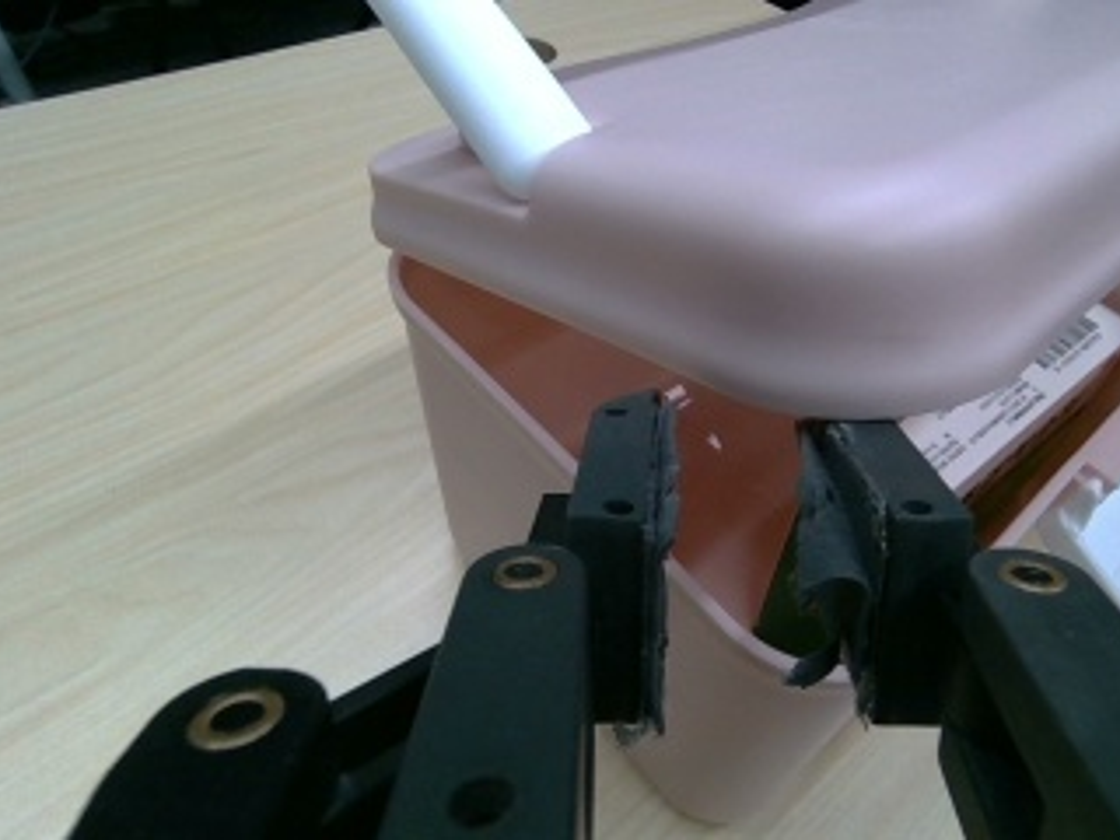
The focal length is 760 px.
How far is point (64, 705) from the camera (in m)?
0.229
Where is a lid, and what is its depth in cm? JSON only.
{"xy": [866, 183], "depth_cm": 10.9}
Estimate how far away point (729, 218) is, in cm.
9.3
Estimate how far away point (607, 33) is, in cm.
59.3
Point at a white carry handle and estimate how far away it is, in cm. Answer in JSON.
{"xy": [488, 78], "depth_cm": 13.1}
